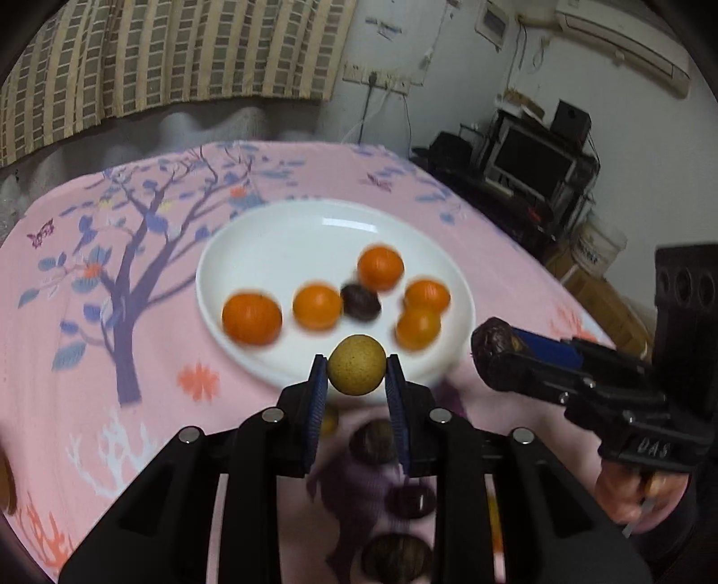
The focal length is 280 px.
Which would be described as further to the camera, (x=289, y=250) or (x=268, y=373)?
(x=289, y=250)

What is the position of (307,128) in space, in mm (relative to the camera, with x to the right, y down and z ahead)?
(-190, -662, 943)

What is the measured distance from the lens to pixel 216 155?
0.425m

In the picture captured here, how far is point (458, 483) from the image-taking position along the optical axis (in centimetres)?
5.1

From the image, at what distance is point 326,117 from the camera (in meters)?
0.948

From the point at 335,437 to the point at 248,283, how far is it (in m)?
0.154

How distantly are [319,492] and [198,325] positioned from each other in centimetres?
15.7

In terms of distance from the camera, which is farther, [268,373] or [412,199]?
[412,199]

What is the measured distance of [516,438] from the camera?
63 millimetres

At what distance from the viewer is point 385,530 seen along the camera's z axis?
125mm

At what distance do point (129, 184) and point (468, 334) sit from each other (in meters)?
0.530

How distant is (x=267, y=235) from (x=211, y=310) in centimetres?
13.0

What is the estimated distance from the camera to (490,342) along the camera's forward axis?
4.73 inches

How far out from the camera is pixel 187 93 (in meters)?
0.575

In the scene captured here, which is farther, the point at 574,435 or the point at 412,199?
the point at 412,199

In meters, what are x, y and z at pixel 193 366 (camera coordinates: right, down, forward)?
(-0.119, 0.052, 0.174)

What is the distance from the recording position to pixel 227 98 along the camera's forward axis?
2.286 feet

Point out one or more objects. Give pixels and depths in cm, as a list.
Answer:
- small tan round fruit (357, 364): 11.4 cm
- white plate (278, 234): 29.4 cm
- monitor (534, 162): 107.3 cm
